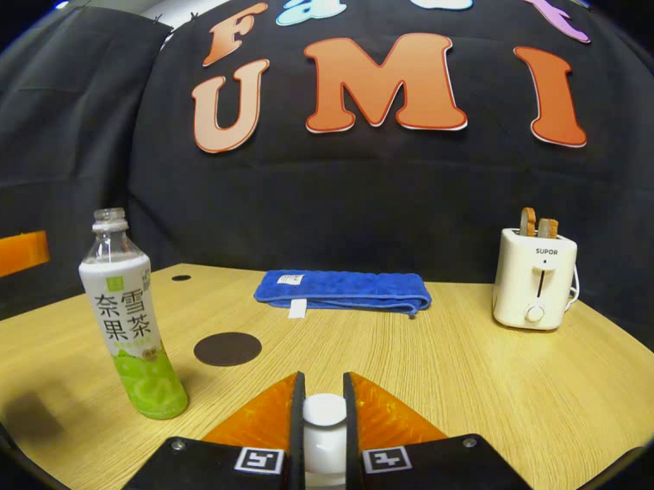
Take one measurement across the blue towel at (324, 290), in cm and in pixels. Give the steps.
Actual size: about 37.2 cm
Opposite edges: (257, 288), (429, 295)
Size in the image = sqrt((429 - 257)^2 + (295 - 288)^2) = 172 px
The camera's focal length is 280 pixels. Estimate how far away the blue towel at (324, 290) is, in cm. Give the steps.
Distance = focal length * actual size / size in the image = 280 * 37.2 / 172 = 60.6 cm
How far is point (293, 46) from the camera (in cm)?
59.9
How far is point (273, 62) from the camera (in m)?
0.634
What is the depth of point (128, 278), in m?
0.168
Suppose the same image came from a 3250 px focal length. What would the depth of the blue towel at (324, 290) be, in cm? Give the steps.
Distance = focal length * actual size / size in the image = 3250 * 37.2 / 172 = 702.9 cm
